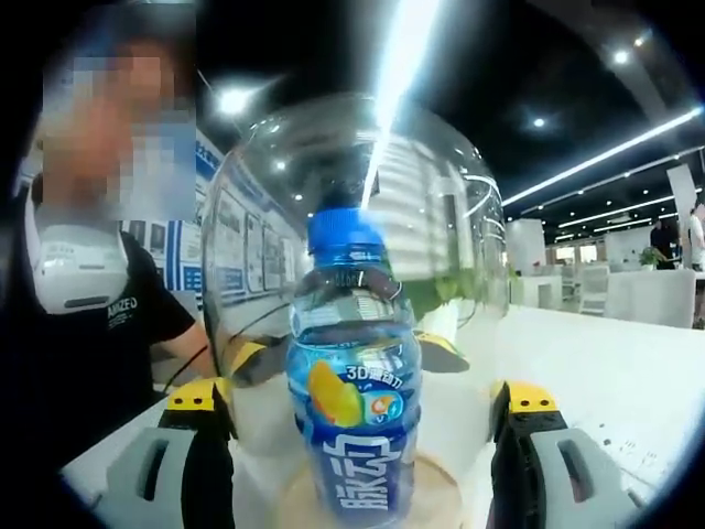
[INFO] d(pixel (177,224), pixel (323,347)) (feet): 7.3
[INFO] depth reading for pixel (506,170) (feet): 10.0
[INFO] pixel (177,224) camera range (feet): 5.1
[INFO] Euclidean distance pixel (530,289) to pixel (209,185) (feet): 15.9
